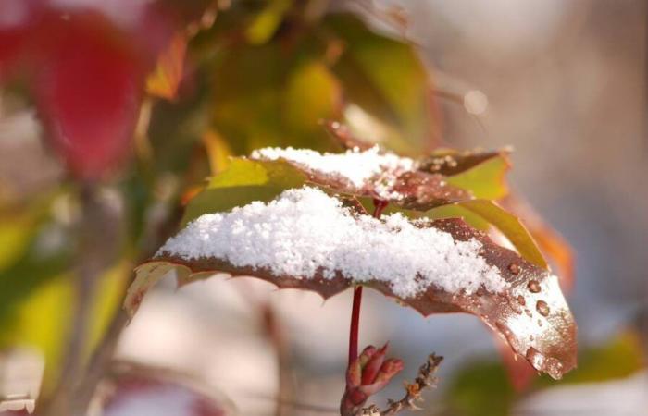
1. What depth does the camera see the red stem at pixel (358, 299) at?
Around 0.183 m
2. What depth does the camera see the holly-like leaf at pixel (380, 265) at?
Around 0.176 m
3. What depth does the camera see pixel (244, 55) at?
Around 0.269 m
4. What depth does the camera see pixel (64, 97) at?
Around 0.235 m
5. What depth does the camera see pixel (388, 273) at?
Around 0.176 m
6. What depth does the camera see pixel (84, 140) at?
Around 0.235 m
